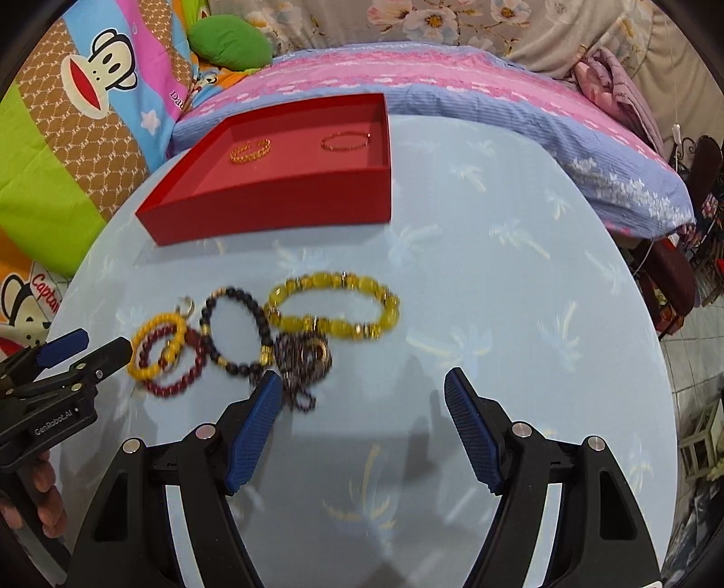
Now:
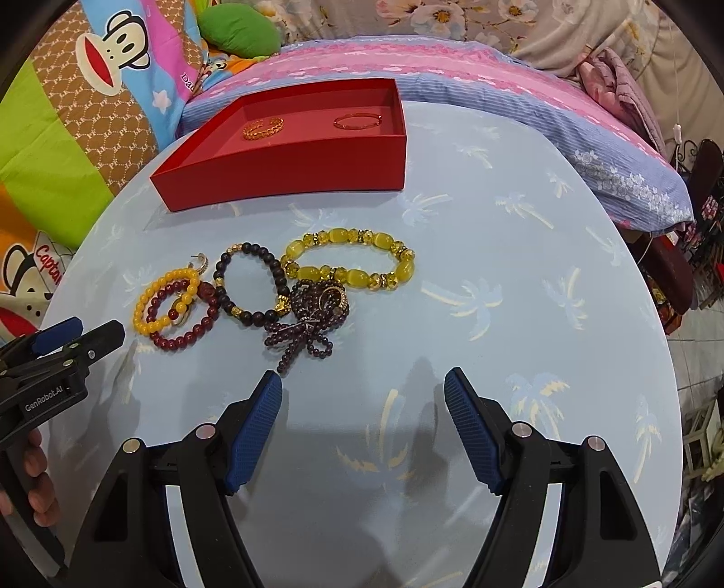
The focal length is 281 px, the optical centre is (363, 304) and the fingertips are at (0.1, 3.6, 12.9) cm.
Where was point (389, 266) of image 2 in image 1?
[373, 313]
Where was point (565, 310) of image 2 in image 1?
[559, 352]
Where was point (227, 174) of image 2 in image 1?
[210, 212]
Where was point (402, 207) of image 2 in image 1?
[389, 244]
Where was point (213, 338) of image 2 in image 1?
[202, 386]
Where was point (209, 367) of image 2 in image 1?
[200, 414]
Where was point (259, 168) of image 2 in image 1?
[240, 205]
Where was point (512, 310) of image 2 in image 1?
[503, 357]
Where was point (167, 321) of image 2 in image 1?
[157, 369]
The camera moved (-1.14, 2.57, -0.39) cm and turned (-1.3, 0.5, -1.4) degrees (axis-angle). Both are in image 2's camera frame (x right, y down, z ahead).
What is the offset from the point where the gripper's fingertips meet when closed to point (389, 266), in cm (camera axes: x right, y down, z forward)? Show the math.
Match in image 1: (373, 313)
Lens distortion: small
With the camera's turn undone = (373, 313) rotated by (1.3, -0.5, 1.4) degrees = (370, 307)
Disparity in y = 307 - 266 = 41 px
Pixels from centre = 307 - 304 = 3 px
Depth = (focal length * move down - pixels from centre * move ahead) / disparity = (281 * 2.57 - 3 * (-0.39)) / 41 = (722.17 - (-1.17)) / 41 = 723.34 / 41 = 17.6 cm
Right of the camera = (x - centre x) * depth / focal length = (389 - 363) * 17.6 / 281 = 1.6 cm
Down from the camera = (y - centre y) * depth / focal length = (266 - 304) * 17.6 / 281 = -2.4 cm
Offset = (right, down, depth) - fingertips = (1.6, -2.4, 17.6) - (0.1, 3.6, 12.9) = (1.5, -6.0, 4.7) cm
If I closed now, would that point be between the fingertips? no
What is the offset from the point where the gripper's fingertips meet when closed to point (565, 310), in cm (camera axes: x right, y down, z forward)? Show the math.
Match in image 1: (559, 352)
Lens distortion: too large to triangulate
Estimated depth: about 14.9 cm
Right of the camera: about 13.2 cm
Down from the camera: about 0.4 cm
Offset = (right, down, depth) - fingertips = (13.2, 0.4, 14.9) - (0.1, 3.6, 12.9) = (13.1, -3.2, 2.0) cm
If I closed now, would that point be between the fingertips? no
